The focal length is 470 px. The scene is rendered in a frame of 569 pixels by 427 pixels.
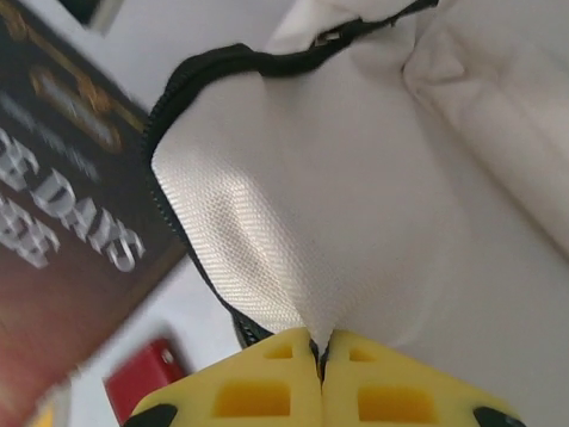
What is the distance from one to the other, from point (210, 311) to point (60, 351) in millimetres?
149

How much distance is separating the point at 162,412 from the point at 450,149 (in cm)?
19.6

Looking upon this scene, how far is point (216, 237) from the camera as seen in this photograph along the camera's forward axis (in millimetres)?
101

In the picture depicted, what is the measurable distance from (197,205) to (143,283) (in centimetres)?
11.1

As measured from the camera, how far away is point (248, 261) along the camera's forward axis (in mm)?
99

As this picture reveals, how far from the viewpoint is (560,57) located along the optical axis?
0.686 feet

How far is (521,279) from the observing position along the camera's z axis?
216 mm

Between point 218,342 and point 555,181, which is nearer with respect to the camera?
point 555,181

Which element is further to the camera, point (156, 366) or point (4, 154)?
point (156, 366)

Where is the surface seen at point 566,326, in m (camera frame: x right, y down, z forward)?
(0.132, 0.053, 0.212)

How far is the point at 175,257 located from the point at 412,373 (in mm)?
146

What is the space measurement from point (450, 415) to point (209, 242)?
2.33 inches

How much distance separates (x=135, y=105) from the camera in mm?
195

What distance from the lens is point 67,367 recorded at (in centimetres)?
19.6

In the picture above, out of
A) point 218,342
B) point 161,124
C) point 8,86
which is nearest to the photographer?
point 161,124

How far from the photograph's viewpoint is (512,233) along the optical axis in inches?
8.64

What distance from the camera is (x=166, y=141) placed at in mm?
106

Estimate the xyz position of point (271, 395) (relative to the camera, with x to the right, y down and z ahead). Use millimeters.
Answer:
(-2, 28, 74)

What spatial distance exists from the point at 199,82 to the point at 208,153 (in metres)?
0.020

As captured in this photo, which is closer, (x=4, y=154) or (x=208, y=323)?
(x=4, y=154)

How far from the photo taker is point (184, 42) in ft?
1.118

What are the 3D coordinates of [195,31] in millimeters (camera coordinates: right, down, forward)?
(-64, -131, 336)

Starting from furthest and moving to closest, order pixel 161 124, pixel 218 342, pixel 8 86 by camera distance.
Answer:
pixel 218 342
pixel 8 86
pixel 161 124
